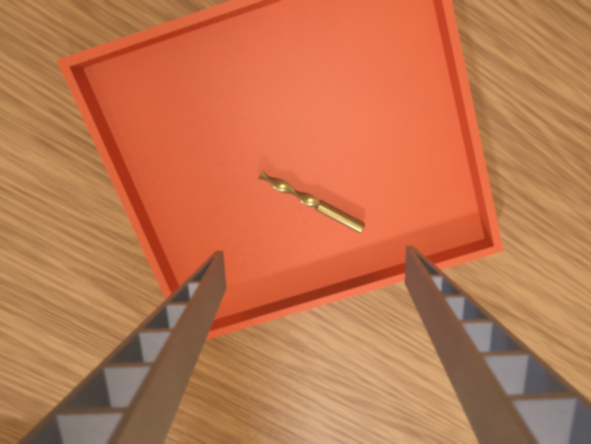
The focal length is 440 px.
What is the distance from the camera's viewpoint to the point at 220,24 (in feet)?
0.934

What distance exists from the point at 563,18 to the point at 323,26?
159 millimetres

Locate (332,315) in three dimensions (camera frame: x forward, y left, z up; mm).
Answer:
(343, -30, -74)

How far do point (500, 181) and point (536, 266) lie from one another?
76mm

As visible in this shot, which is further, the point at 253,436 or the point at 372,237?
the point at 253,436

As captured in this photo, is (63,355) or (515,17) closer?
(515,17)

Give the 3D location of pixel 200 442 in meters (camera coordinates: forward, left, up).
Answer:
(0.379, 0.080, -0.188)

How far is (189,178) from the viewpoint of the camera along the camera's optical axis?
31.3 centimetres

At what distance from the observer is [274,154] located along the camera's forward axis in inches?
12.07

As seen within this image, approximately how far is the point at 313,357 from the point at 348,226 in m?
0.117

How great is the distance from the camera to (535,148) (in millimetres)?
303

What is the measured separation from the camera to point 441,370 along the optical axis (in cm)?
35.5

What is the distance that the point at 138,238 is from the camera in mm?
308

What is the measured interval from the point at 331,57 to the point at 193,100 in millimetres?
96

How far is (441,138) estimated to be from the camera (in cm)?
30.0

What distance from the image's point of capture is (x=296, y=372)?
35.8 cm
